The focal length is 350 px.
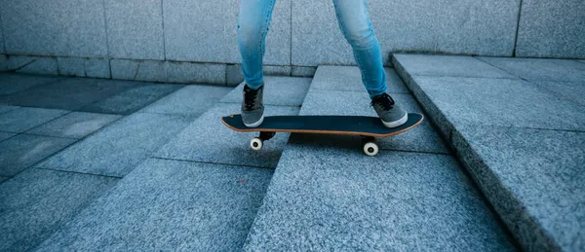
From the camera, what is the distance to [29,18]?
571 cm

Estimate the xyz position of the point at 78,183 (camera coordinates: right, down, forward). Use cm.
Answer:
(-148, 40, 241)

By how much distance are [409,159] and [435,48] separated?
10.6ft

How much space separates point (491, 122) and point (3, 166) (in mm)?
3469

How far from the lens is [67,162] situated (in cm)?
275

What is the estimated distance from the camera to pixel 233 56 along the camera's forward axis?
5.11 m

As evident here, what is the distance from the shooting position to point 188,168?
2.20 m

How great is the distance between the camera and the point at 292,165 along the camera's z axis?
6.15 feet

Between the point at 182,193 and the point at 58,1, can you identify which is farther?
the point at 58,1

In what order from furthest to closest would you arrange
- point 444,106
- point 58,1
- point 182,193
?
point 58,1
point 444,106
point 182,193

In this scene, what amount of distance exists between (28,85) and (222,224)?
5.29 meters

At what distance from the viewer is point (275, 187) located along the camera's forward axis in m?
1.65

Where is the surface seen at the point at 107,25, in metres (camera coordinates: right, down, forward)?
(-2.89, -1.57, 5.44)

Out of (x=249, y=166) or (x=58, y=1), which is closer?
(x=249, y=166)

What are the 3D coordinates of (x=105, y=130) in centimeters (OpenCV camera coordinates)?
(-185, 5, 344)

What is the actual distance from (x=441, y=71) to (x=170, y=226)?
3087mm

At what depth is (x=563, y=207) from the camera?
3.91 feet

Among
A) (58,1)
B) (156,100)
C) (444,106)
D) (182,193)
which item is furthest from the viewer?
(58,1)

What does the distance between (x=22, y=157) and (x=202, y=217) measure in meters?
2.13

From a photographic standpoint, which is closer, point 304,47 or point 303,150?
point 303,150

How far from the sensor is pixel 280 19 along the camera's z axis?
483 cm

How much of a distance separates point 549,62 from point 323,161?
3.74 metres

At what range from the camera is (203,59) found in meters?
5.24
